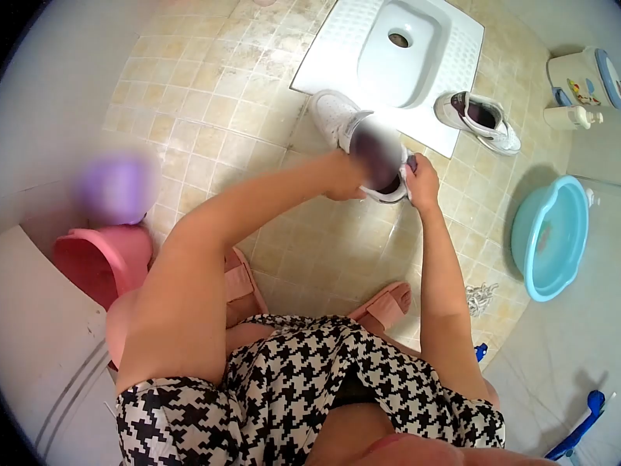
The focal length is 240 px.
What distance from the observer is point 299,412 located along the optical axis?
155mm

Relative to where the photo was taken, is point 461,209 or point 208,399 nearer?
point 208,399

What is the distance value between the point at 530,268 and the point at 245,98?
0.832 metres

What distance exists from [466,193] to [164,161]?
2.565 feet

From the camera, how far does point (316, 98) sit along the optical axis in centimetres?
42.6

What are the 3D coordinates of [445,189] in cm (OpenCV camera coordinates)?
(33.9, -11.2, 52.8)

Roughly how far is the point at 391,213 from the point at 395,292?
19.9 centimetres

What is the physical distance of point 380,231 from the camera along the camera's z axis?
0.555 meters

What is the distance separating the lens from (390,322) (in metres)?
0.564

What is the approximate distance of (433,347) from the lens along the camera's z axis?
10.62 inches

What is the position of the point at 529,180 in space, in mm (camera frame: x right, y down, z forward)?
(693, -175, 500)

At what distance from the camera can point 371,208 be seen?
1.791ft

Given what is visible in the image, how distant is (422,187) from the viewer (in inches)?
15.67

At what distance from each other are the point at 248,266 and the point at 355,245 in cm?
26.5

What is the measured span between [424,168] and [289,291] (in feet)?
1.401

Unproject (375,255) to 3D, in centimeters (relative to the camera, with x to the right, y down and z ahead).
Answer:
(15.9, 5.4, 57.0)

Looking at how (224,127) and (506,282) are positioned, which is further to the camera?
(506,282)

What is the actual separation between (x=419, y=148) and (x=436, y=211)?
20.4cm

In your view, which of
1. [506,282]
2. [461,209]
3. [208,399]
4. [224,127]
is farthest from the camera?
[506,282]

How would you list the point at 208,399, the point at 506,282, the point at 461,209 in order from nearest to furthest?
the point at 208,399, the point at 461,209, the point at 506,282

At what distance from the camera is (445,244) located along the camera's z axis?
0.358 m

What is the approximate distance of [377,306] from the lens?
55.8 centimetres
